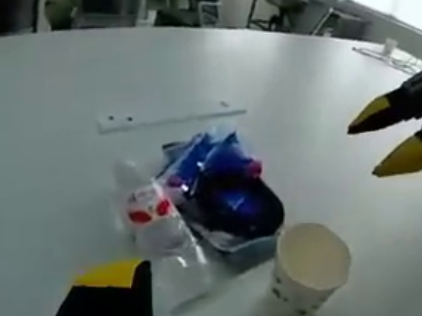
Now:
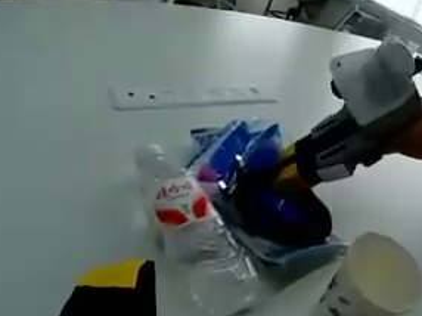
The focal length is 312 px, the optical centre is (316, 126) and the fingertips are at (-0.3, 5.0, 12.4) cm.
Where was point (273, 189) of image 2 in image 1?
[231, 190]
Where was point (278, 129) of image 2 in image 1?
[235, 136]
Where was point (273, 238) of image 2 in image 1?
[230, 231]
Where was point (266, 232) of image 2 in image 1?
[224, 226]
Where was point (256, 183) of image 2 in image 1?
[215, 185]
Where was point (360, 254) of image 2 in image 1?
[290, 241]
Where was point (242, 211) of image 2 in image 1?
[204, 210]
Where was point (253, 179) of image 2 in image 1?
[212, 181]
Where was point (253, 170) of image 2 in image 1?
[212, 174]
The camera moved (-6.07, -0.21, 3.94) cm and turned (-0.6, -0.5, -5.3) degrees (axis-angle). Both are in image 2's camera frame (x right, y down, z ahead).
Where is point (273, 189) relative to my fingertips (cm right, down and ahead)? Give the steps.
In image 1: (231, 190)
Lens distortion: too large to triangulate
Depth: about 32.4 cm
Right of the camera = (x - centre x) * depth / focal length = (273 - 316) * 32.4 / 312 = -4.5 cm
Down from the camera = (y - centre y) * depth / focal length = (189 - 126) * 32.4 / 312 = 6.5 cm
From the fingertips = (right, down, depth) - fingertips = (-4.5, 6.5, 32.4) - (-0.3, 5.0, 12.4) = (-4.2, 1.5, 20.0) cm
Would the fingertips close on that exact spot? no
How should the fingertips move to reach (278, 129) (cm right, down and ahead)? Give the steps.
In image 1: (235, 136)
Lens distortion: small
Corrected for the turn = (235, 136) rotated by (0.6, 0.5, 5.3) degrees = (237, 125)
Parallax in x = 237 - 278 = -41 px
Pixels from centre = 237 - 316 = -79 px
Depth = (focal length * move right - pixels from centre * move ahead) / parallax = (312 * (-6.07) - (-79) * 3.94) / (-41) = (-1893.84 - (-311.26)) / (-41) = -1582.58 / (-41) = 38.6 cm
Right of the camera = (x - centre x) * depth / focal length = (278 - 316) * 38.6 / 312 = -4.7 cm
Down from the camera = (y - centre y) * depth / focal length = (129 - 126) * 38.6 / 312 = 0.4 cm
From the fingertips = (right, down, depth) - fingertips = (-4.7, 0.4, 38.6) - (-0.3, 5.0, 12.4) = (-4.4, -4.6, 26.2) cm
Would the fingertips close on that exact spot? no
